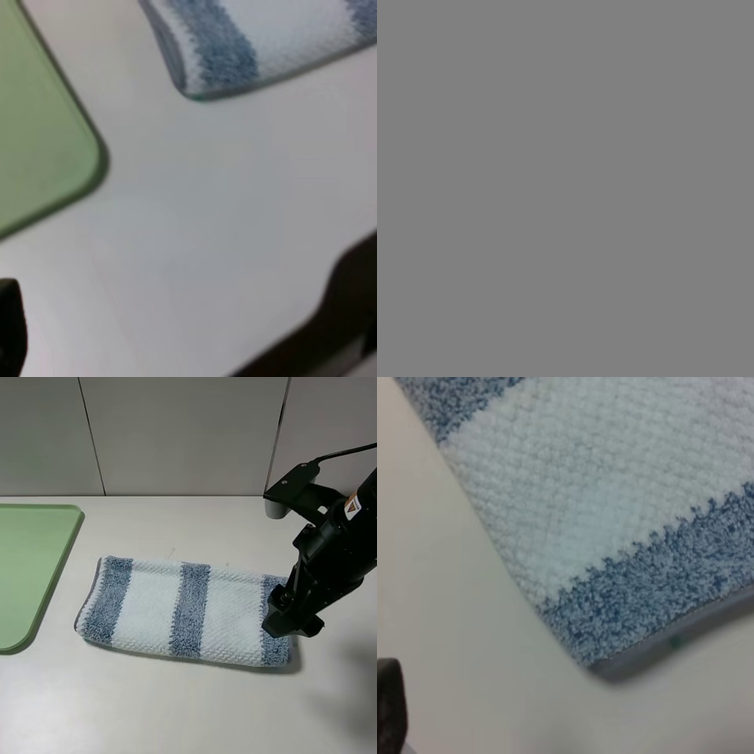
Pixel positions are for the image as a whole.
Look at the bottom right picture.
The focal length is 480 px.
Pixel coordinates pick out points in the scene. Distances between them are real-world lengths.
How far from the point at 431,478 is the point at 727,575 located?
6.08 inches

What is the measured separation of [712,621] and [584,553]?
0.084 metres

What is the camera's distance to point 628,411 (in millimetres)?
214

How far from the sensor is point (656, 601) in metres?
0.214

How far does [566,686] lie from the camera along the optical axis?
0.258 meters

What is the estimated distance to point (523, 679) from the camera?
0.259 meters

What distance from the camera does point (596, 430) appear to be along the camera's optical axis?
21.5cm

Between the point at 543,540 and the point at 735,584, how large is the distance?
8.9 centimetres

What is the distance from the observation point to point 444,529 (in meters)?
0.252

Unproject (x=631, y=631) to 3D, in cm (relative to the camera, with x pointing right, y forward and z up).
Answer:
(2.9, 21.1, -2.9)

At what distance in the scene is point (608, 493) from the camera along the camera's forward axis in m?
0.218

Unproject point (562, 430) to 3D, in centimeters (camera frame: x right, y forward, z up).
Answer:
(-0.2, 21.4, 6.0)

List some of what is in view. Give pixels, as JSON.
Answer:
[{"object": "grey hem", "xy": [728, 608]}]

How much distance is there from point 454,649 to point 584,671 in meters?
0.071

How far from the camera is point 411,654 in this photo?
26.1 centimetres
